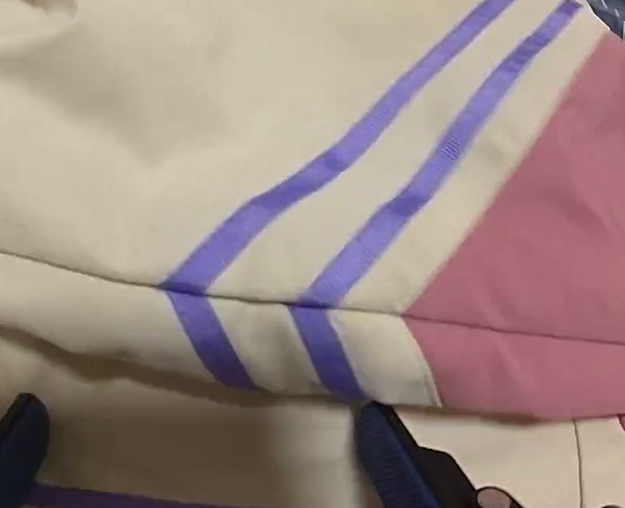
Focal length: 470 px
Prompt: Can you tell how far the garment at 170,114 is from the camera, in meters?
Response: approximately 0.104 m

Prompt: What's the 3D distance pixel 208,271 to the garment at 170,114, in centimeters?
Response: approximately 3.9 cm

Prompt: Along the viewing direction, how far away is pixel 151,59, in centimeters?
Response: approximately 10.4 cm

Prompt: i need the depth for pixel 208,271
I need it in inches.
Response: approximately 3.8 in

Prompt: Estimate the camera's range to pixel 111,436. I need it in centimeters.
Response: approximately 9.7 cm

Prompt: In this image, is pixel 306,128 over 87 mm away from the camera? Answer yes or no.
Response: yes

